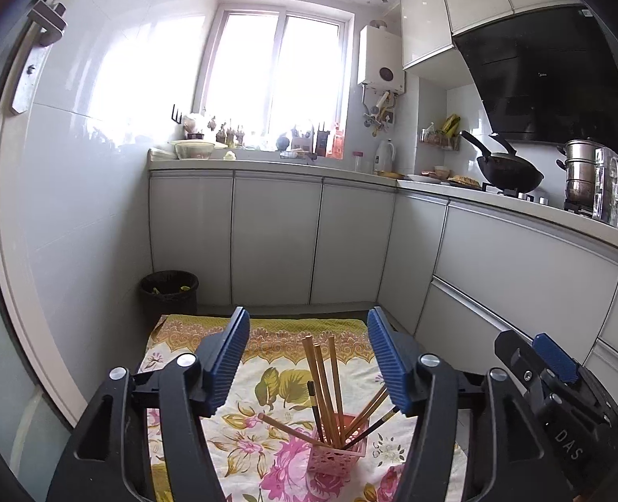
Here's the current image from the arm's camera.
### Along the viewing direction, how far away is pixel 300,225? A rough figure will do.
1143 millimetres

### Find the depth of pixel 146,211. A rough figure will do.
915 millimetres

### depth from camera for pixel 355,179
A rough figure will do.
1134 millimetres

### Length of the straight line joining pixel 300,225 and pixel 355,179? A rough figure will do.
346 millimetres

